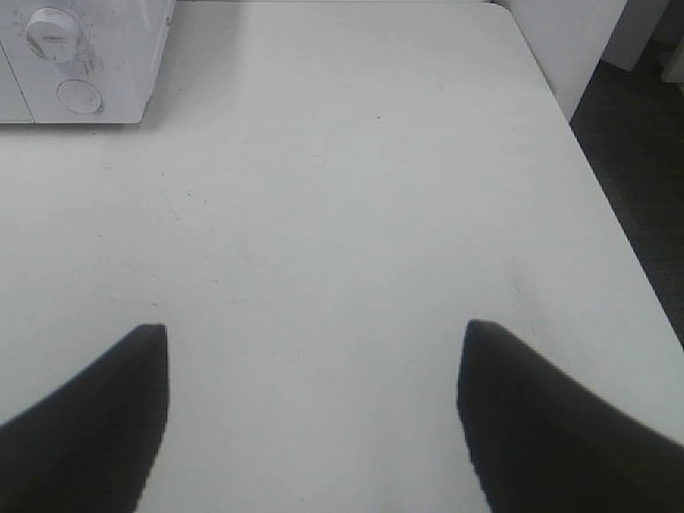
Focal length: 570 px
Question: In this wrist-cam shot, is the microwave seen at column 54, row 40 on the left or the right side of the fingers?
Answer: left

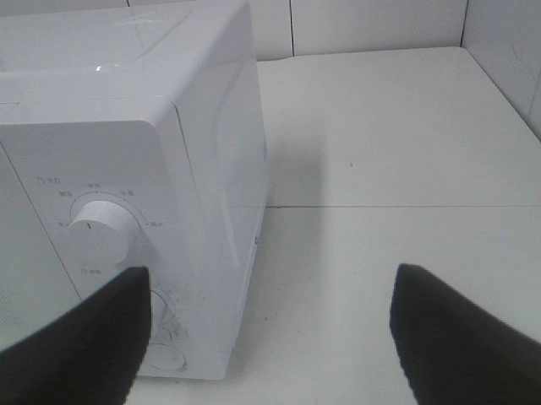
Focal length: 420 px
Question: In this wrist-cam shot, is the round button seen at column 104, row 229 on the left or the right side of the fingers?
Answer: left

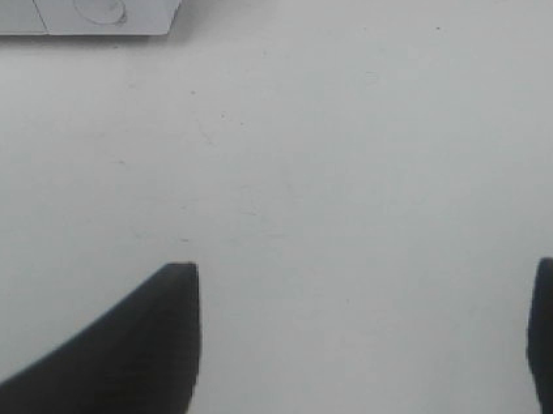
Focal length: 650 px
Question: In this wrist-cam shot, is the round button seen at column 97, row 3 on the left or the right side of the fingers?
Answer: left

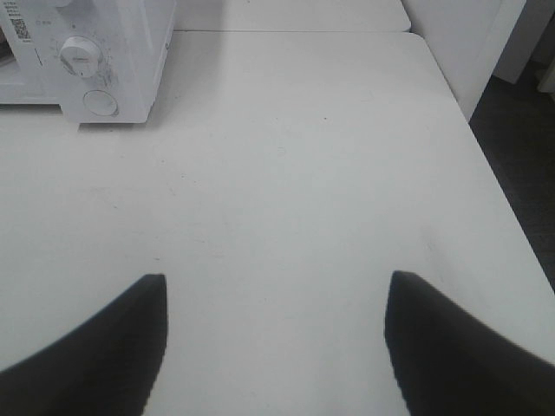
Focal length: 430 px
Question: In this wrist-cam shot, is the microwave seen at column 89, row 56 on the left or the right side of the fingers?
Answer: left

